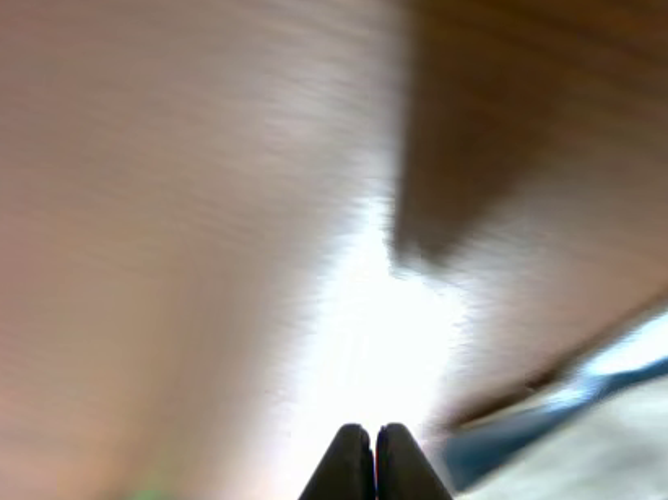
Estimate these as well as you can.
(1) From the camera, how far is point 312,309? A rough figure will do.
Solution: Around 12 cm
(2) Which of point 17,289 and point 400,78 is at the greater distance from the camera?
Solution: Point 17,289
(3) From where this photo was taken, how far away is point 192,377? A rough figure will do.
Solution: Around 14 cm
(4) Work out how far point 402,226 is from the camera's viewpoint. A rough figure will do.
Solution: Around 10 cm
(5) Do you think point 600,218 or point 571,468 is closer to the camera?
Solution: Point 600,218
